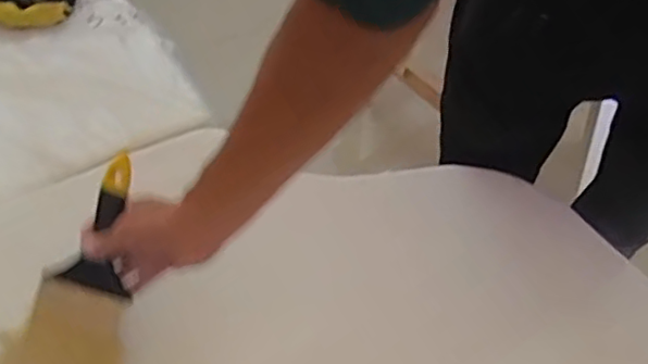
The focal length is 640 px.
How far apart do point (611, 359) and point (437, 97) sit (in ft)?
1.418

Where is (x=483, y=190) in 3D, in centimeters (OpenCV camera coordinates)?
(21.9, 1.2, 89.1)

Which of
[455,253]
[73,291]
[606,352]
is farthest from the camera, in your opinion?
[455,253]

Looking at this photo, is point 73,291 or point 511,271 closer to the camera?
point 73,291

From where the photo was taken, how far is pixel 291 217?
2.865ft

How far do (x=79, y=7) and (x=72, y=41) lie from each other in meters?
0.097

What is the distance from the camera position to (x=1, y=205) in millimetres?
767

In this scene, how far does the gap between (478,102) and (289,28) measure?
43.6cm

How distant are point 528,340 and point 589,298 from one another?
0.315ft

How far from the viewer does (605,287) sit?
837 millimetres

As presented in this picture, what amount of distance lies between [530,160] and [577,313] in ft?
0.703

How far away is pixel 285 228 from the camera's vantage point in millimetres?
872

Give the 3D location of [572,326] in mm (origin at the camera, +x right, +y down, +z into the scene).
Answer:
(319, 186, 829)

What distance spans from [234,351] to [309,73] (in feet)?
1.572

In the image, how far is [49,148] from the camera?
807 millimetres

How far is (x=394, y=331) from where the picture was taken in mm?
864

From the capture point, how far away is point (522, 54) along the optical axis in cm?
81.4

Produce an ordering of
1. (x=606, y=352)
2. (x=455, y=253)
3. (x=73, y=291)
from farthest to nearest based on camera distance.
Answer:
(x=455, y=253) → (x=606, y=352) → (x=73, y=291)

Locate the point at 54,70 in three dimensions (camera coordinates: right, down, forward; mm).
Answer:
(-375, -156, 889)

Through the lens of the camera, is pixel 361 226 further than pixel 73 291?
Yes

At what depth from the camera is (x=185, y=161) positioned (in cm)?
86.8

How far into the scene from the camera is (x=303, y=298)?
869 millimetres
